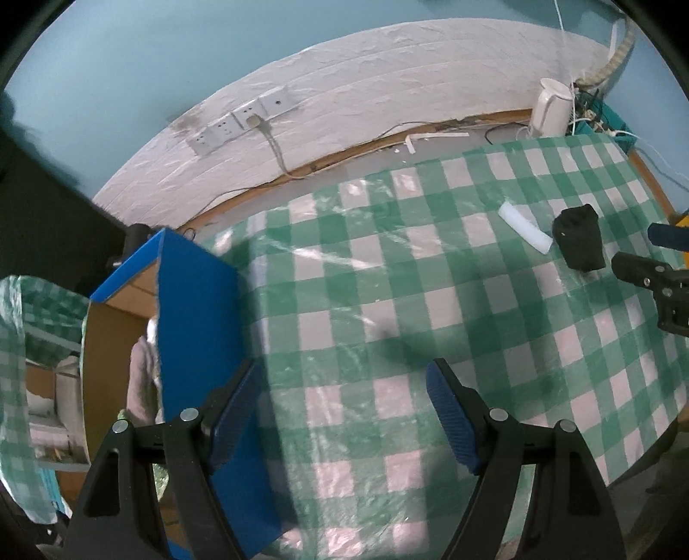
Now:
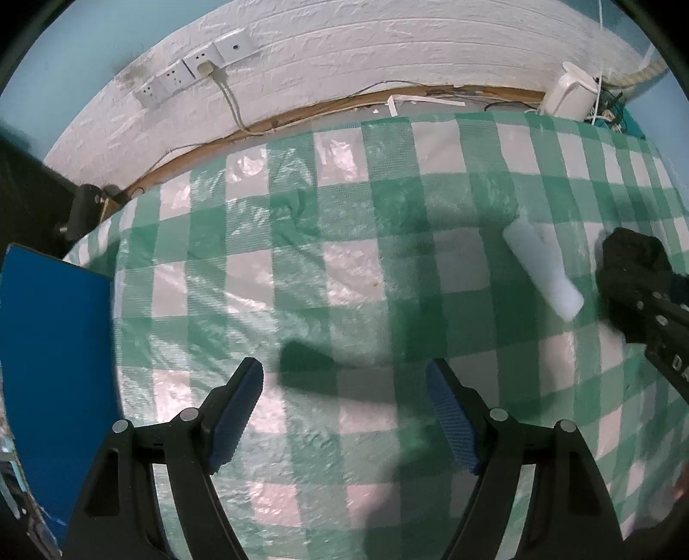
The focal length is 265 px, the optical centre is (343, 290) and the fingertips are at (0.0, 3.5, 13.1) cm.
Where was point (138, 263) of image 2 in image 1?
[278, 250]
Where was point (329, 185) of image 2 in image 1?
[403, 198]
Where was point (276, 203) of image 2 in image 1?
[375, 209]
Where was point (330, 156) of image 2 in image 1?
[401, 183]
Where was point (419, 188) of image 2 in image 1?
[450, 196]
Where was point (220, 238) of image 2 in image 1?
[342, 231]
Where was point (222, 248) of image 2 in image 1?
[346, 236]
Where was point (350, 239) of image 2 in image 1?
[421, 225]
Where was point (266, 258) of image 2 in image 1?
[375, 238]
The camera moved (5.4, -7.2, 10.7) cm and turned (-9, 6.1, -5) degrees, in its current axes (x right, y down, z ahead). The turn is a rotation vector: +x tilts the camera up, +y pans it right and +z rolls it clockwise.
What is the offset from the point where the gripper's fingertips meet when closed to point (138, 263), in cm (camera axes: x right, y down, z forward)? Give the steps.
Same point in image 1: (278, 250)
Lens distortion: too large to triangulate
Depth ~ 14.6 cm
Right of the camera ~ -14.5 cm
Down from the camera ~ -1.9 cm
From the fingertips = (right, down, depth) - fingertips = (-14.5, -1.9, 14.6) - (0.0, 3.5, 13.1) = (-14.5, -5.4, 1.5) cm
Between the fingers? no
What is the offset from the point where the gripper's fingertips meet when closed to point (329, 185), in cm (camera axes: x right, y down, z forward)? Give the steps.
Same point in image 1: (403, 198)
Lens distortion: too large to triangulate
Depth ~ 14.2 cm
Right of the camera ~ -0.8 cm
Down from the camera ~ -6.0 cm
From the fingertips = (right, down, depth) - fingertips = (-0.8, -6.0, 14.2) - (0.0, 3.5, 13.1) = (-0.8, -9.5, 1.1) cm
Between the fingers? no
